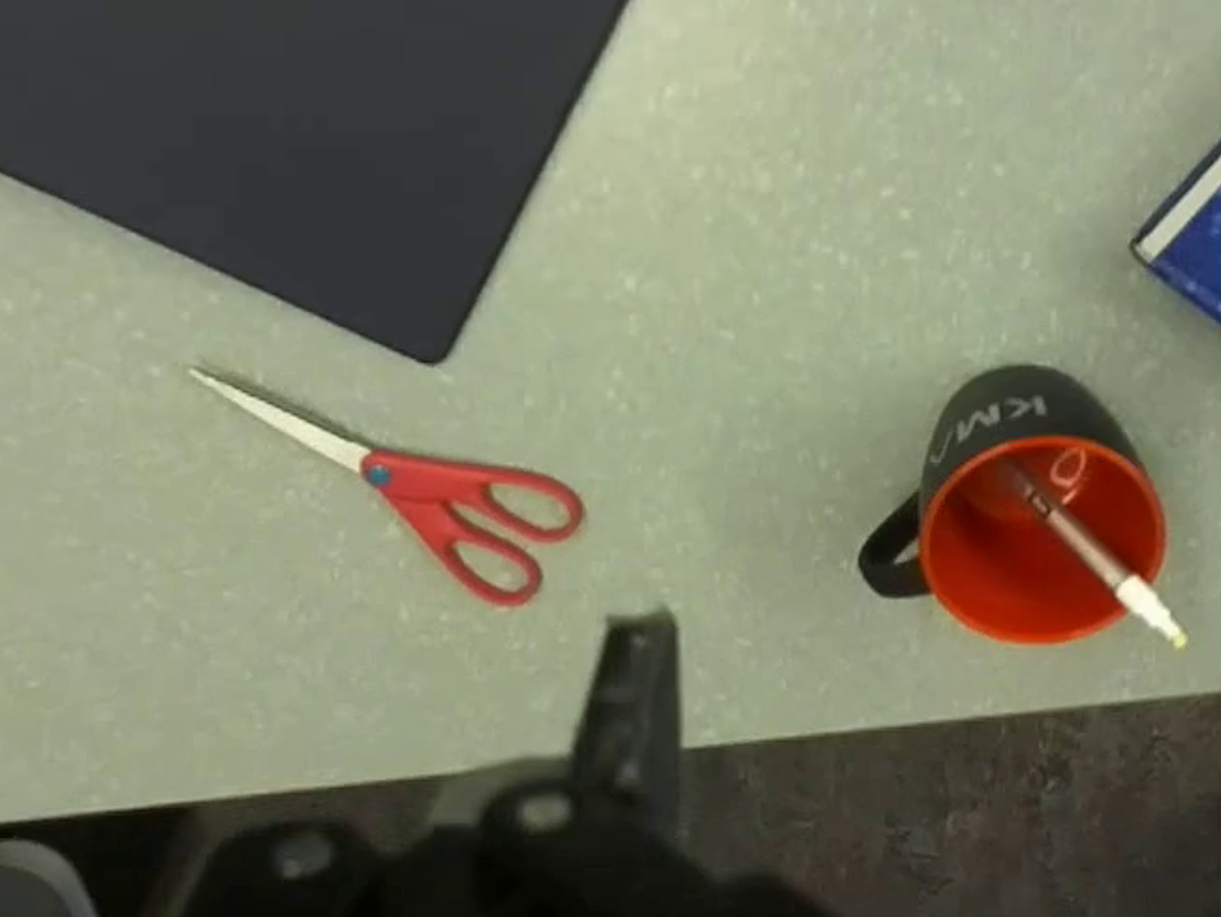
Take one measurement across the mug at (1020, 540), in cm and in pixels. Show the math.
Physical span ≈ 9.7 cm
Endpoints: (969, 627), (1101, 404)
Apparent span = √((1101 − 969)² + (627 − 404)²) = 259 px
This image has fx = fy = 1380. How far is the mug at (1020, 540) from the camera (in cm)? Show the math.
Depth = focal length × physical span ÷ apparent span = 1380 × 9.7 ÷ 259 = 51.7 cm
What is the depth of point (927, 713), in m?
0.647
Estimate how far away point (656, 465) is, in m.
0.593
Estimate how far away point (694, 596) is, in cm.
62.4
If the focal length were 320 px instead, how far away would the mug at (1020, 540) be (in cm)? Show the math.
Depth = focal length × physical span ÷ apparent span = 320 × 9.7 ÷ 259 = 12.0 cm
